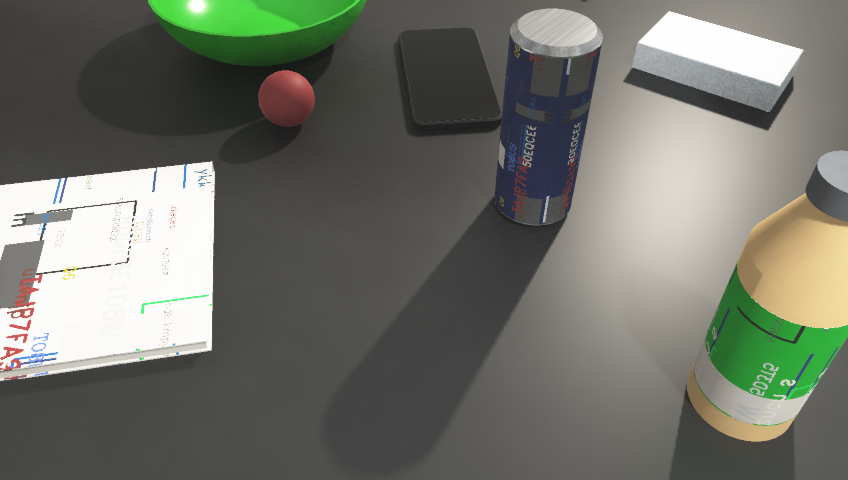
Compute the depth of the point at column 344, row 121 in camera coordinates. Measure in metres. Reply in plain English.
In camera coordinates, the point at column 344, row 121 has a depth of 0.580 metres.
What's the difference between how far the box at column 717, row 60 is and how far the point at column 679, row 384 is from the camera? Measure in metres. Reply in plain English.
The camera's distance to the box at column 717, row 60 is greater than its distance to the point at column 679, row 384 by 0.200 metres.
Please report the distance between the lens and the ball at column 286, row 98. Measure in metres. Reply in plain English.
The ball at column 286, row 98 lies at roughly 0.544 metres from the camera.
The can at column 545, row 113 and the point at column 604, row 474: which is further from the camera? Reply in plain English.
Of the can at column 545, row 113 and the point at column 604, row 474, the one sitting further away is the can at column 545, row 113.
Is the point at column 763, row 348 nearer to the camera than the point at column 328, row 343, or the other way round? Reply in plain English.
Checking the point at column 328, row 343 against the point at column 763, row 348, the one with less depth is the point at column 763, row 348.
